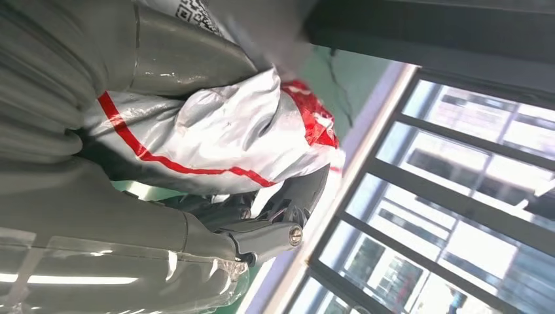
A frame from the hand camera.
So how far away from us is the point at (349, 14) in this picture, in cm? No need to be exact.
36cm from the camera.
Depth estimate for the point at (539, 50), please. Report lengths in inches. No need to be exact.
10in from the camera.
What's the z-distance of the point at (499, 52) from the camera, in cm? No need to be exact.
I'd say 27cm.
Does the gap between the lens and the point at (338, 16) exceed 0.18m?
Yes.
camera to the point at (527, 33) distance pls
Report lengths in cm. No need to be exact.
I'd say 26cm.
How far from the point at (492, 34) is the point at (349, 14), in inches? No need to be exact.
Roughly 6in.
